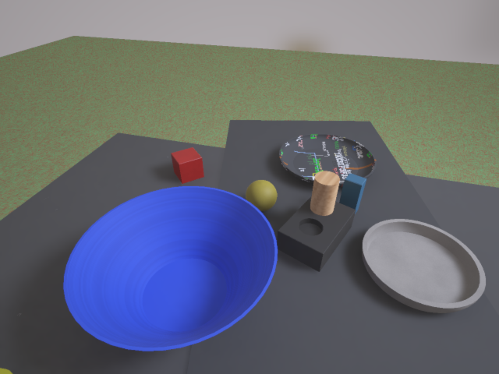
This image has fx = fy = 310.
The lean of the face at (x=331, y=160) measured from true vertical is 90 deg.
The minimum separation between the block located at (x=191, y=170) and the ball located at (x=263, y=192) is 0.088 m.
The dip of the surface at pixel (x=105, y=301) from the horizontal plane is 55 deg.
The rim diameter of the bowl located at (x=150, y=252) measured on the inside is 0.167 m.
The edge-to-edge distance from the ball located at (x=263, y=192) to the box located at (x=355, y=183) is 0.079 m.
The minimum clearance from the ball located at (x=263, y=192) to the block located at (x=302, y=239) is 0.035 m.
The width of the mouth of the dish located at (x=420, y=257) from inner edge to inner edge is 0.104 m.
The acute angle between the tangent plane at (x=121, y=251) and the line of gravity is 35 deg.
